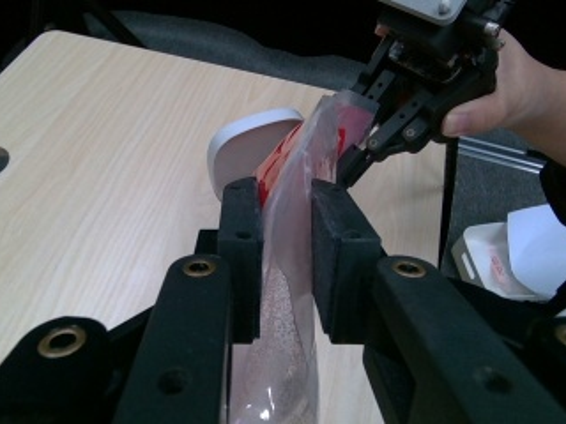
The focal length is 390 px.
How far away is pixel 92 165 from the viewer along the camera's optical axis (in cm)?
43.2

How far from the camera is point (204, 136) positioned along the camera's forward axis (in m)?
0.47

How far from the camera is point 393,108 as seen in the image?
269mm

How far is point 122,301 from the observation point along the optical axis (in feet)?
1.16

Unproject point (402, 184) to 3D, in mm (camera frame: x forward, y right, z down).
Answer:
(451, 136, -31)

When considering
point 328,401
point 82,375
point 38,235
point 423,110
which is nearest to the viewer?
point 82,375

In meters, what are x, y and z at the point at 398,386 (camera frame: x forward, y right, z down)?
(0.073, 0.021, 0.032)

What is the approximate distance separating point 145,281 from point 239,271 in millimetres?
312

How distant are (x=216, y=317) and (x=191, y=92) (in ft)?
1.61

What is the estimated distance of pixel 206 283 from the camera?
72 millimetres

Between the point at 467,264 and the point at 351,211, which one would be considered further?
the point at 467,264

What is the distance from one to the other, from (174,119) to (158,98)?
0.05 metres

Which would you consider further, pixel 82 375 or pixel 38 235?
pixel 38 235

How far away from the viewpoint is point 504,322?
0.07 meters

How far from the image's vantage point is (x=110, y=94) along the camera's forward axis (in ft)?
1.61

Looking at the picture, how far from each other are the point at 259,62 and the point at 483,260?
100.1cm

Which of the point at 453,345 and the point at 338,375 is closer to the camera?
the point at 453,345

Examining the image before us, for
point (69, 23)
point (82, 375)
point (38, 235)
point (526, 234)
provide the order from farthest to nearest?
1. point (69, 23)
2. point (526, 234)
3. point (38, 235)
4. point (82, 375)

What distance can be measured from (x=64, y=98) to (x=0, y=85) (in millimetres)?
95

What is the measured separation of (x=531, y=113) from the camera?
0.986ft

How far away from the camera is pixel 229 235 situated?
8.5cm

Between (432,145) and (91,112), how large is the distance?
432 millimetres

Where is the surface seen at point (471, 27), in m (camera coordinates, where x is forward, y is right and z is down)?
(0.212, 0.101, -0.099)
